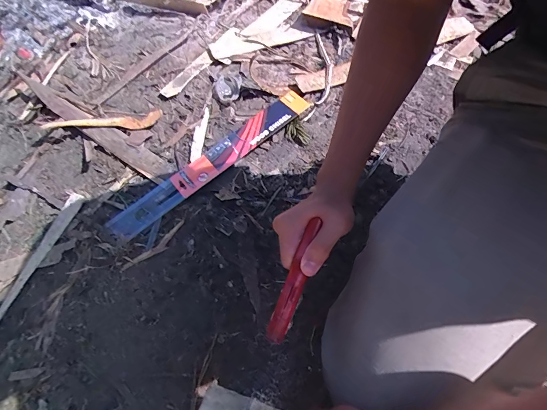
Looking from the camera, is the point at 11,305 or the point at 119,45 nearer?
the point at 11,305

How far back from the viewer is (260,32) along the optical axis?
846 millimetres

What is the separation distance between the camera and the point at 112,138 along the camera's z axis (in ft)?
2.35

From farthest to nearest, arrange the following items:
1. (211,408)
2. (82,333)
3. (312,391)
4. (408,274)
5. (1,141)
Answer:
1. (1,141)
2. (82,333)
3. (312,391)
4. (211,408)
5. (408,274)

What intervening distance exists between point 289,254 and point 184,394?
323 millimetres

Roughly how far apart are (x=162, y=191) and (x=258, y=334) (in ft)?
1.10

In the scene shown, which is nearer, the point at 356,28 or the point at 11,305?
the point at 11,305

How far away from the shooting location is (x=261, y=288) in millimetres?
589

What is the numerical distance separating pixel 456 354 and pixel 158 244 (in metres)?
0.53

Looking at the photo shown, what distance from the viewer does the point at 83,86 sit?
79.7 cm

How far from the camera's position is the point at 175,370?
54.0 cm

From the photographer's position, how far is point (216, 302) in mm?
589

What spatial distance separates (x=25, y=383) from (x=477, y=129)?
0.75m

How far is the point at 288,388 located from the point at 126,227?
0.41m

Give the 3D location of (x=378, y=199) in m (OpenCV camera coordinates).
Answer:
(0.204, -0.011, 0.655)

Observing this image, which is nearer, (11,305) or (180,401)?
(180,401)

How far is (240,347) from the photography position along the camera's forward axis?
0.55m

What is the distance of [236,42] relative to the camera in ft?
2.72

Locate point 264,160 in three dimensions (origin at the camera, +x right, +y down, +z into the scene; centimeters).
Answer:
(-2.0, -9.5, 72.3)

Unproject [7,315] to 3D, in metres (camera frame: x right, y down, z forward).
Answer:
(-0.496, 0.206, 0.627)

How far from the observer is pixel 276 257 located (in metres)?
0.61

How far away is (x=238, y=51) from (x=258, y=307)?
60.3 cm

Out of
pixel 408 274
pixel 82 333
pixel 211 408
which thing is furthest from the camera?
pixel 82 333
